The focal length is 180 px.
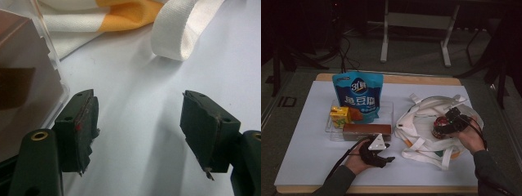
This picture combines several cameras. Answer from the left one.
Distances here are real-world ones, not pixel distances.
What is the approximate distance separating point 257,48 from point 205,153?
0.138m

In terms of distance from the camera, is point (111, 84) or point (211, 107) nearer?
point (211, 107)

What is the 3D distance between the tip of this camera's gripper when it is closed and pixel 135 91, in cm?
2.0

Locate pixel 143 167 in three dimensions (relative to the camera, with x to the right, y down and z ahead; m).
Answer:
(0.007, 0.040, 0.101)

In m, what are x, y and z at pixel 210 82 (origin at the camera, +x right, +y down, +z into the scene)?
(0.061, -0.012, 0.138)

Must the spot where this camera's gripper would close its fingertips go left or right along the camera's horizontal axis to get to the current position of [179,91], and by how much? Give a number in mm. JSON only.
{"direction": "right", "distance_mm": 31}

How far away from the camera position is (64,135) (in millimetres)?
64

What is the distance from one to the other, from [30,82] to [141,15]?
10.0 cm

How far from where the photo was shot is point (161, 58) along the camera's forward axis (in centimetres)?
14.8

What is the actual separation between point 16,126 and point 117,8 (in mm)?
109

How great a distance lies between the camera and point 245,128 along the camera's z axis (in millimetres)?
119

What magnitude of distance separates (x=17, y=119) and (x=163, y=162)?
8.1cm

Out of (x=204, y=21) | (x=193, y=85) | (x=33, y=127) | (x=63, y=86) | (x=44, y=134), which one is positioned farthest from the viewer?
(x=204, y=21)

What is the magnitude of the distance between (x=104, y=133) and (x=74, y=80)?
0.158 feet

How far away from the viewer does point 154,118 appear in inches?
4.65

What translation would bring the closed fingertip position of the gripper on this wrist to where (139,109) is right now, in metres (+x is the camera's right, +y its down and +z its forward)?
(0.002, 0.000, 0.007)

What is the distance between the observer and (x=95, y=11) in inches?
5.25

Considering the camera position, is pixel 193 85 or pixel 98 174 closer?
pixel 98 174

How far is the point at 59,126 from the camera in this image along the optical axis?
0.208ft

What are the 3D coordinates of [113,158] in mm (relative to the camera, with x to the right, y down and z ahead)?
(-10, 35, 103)

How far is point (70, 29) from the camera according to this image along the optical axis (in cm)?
12.7

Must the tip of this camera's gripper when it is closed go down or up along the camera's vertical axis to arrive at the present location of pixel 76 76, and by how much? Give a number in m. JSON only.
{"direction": "up", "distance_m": 0.024}

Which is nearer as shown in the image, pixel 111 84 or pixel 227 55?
pixel 111 84

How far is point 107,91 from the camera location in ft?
0.417

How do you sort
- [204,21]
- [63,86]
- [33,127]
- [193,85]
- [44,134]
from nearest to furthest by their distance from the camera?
[44,134], [33,127], [63,86], [193,85], [204,21]

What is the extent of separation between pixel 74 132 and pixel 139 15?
11.4 cm

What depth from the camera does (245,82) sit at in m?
0.140
